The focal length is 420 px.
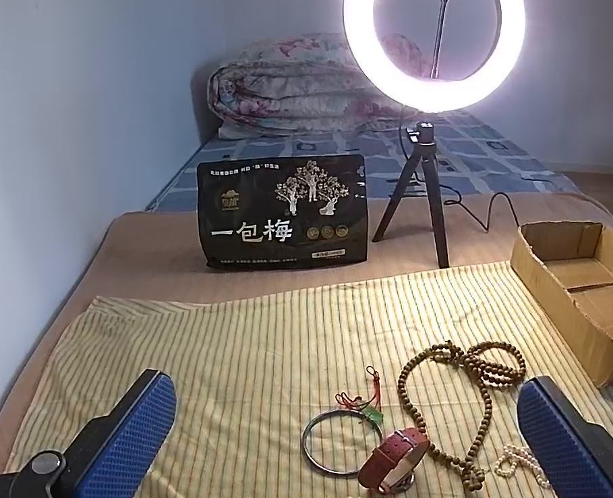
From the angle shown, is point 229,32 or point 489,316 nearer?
point 489,316

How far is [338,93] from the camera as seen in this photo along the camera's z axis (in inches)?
50.10

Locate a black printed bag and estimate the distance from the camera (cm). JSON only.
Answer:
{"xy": [284, 214], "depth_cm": 57.3}

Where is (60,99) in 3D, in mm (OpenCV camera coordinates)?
(-387, -231, 536)

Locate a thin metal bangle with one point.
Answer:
[334,444]

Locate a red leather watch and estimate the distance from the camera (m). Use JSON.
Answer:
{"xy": [395, 457], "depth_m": 0.266}

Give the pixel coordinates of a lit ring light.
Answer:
(433,15)

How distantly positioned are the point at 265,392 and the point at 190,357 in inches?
3.98

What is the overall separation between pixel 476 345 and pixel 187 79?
1126 mm

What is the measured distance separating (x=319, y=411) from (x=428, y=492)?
0.421 ft

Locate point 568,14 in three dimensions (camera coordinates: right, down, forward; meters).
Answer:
(1.222, -1.146, 1.469)

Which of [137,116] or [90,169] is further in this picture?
[137,116]

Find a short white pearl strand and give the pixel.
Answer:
(520, 461)

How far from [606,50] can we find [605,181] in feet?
2.313

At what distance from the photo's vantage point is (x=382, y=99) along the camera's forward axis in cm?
128.3

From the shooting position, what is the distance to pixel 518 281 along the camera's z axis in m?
0.517

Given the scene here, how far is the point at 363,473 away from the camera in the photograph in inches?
10.72

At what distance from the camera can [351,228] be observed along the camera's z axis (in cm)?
57.6

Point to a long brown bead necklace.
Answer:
(466, 373)

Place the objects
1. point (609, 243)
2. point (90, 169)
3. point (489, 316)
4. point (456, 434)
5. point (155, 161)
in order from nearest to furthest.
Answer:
point (456, 434)
point (489, 316)
point (609, 243)
point (90, 169)
point (155, 161)

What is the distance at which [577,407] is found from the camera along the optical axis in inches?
12.76

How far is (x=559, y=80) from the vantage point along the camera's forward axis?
164.3cm

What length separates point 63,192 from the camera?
1.867ft
